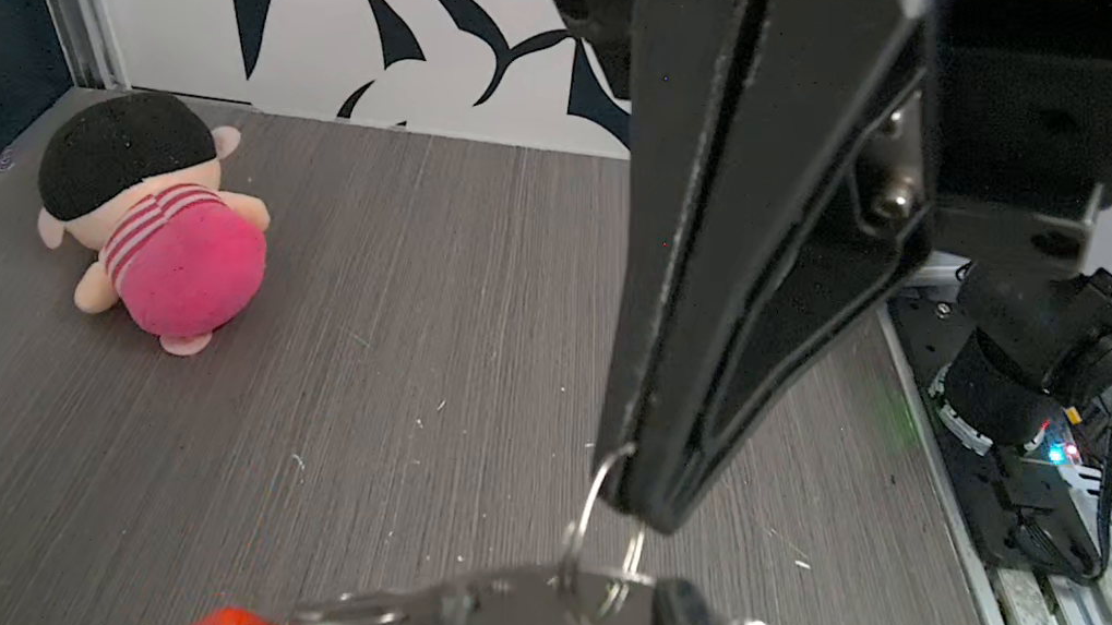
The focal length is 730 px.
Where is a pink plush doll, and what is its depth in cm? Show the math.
Position in the image: (131, 167)
Edges: (41, 161), (263, 269)
Size in pixels = sqrt((263 - 41)**2 + (269 - 161)**2) = 247 px
Real size ~ 16.9 cm
Depth = focal length * real size / size in pixels = 730 * 16.9 / 247 = 49.9 cm
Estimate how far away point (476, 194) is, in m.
0.634
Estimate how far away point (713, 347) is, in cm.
10.4
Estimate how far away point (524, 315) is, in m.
0.539
